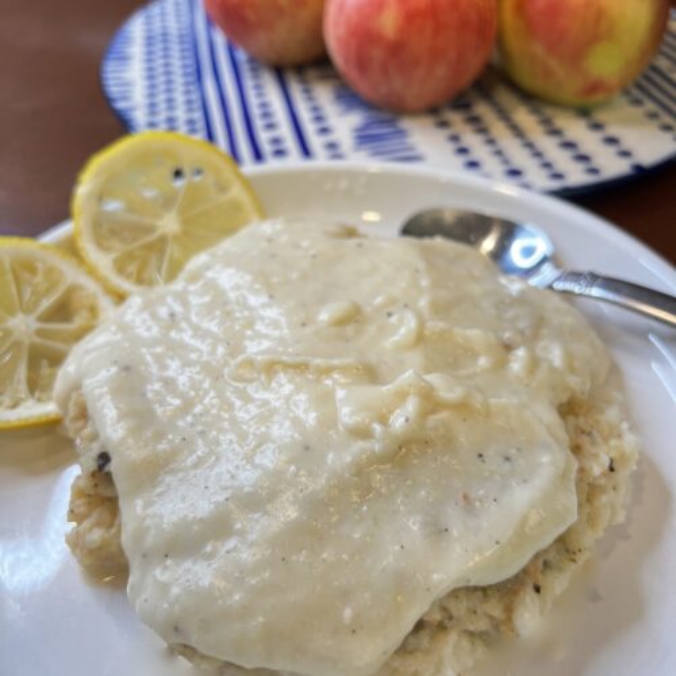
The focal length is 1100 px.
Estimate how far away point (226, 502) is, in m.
0.25
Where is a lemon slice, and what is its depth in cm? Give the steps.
Position in the image: (156, 207)
Opposite edges: (76, 242), (238, 171)
Size in the image = √((238 - 76)² + (242 - 171)²) = 177 px
Physical size ≈ 5.5 cm
Depth = focal length × physical size / size in the image = 1100 × 5.5 / 177 = 34.2 cm
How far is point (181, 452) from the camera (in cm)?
26.0
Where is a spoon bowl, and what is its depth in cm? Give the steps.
Position in the image: (487, 238)
Opposite edges: (410, 218), (552, 256)
Size in the image = √((552 - 410)² + (256 - 218)²) = 147 px
Physical size ≈ 4.5 cm
Depth = focal length × physical size / size in the image = 1100 × 4.5 / 147 = 33.7 cm
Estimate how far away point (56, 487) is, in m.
0.29
